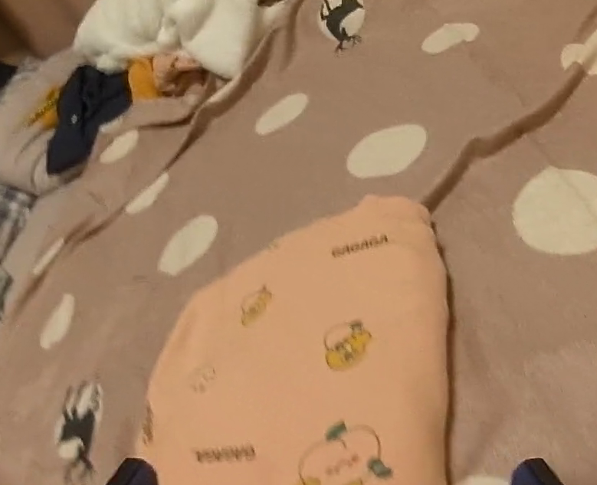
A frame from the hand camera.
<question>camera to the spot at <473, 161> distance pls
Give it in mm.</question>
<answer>286</answer>
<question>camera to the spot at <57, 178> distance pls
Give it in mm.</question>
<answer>821</answer>
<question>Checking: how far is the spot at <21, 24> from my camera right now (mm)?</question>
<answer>1315</answer>
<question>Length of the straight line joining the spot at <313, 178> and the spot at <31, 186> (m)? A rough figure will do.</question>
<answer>0.74</answer>
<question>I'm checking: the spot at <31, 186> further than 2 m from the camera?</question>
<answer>No</answer>
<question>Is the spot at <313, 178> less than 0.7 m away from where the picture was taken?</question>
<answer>Yes</answer>
